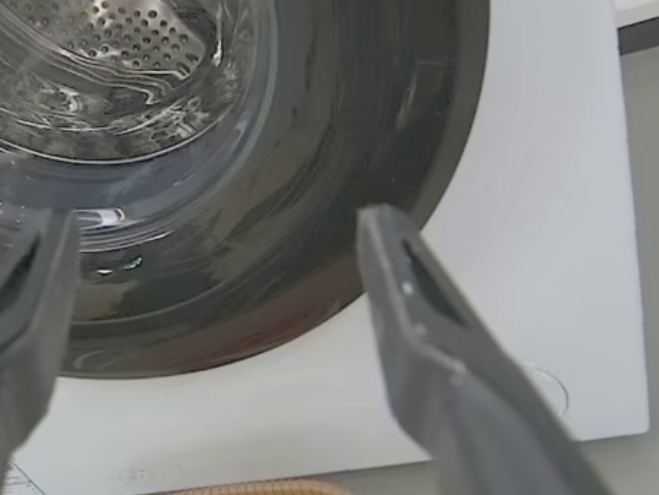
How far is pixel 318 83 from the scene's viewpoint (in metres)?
0.372

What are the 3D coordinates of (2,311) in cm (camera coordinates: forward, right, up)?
(8.8, -4.2, -0.8)

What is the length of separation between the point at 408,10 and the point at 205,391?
35.4 centimetres

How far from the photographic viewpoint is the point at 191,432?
61.0 cm

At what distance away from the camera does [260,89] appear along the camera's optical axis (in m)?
0.395

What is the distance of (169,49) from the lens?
42.2 cm

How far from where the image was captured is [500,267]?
48.3cm

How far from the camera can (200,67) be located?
423mm

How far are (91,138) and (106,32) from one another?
7.5 centimetres

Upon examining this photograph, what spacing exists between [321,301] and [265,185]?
82 millimetres

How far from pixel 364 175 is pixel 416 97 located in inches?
2.14

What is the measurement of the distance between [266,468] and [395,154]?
14.50 inches

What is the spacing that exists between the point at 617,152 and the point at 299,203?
0.179 m

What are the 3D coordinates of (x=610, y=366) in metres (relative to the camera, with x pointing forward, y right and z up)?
(0.548, 0.194, -0.082)

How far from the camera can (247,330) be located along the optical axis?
46.4 centimetres

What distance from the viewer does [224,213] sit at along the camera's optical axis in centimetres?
42.9

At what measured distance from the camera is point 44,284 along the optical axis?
0.304 feet

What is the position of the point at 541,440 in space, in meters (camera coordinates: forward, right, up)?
(0.086, 0.023, -0.021)
